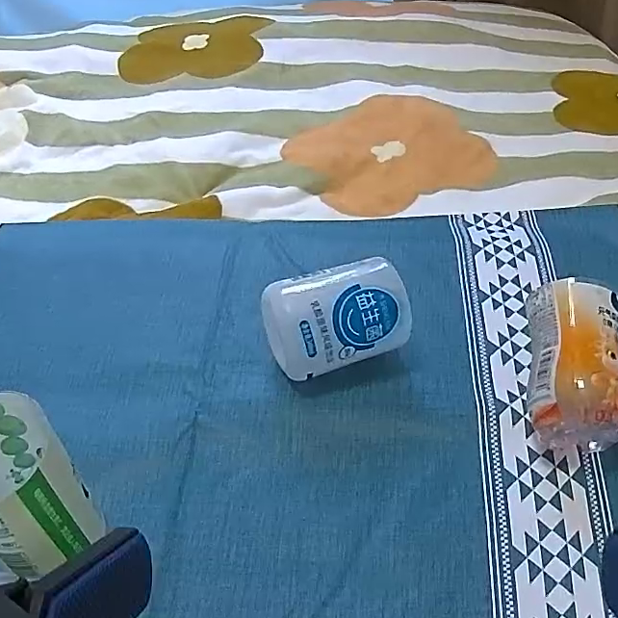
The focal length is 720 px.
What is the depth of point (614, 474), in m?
0.396
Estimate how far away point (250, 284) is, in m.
0.503
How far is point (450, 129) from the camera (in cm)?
98.5
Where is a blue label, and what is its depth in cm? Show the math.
Pixel: (363, 310)
Edge pixels: (333, 312), (396, 324)
Apparent size = √((396 - 333)² + (324 - 312)²) = 64 px
Physical size ≈ 3.8 cm
Distance from the camera = focal length × physical size / apparent size = 720 × 3.8 / 64 = 42.8 cm
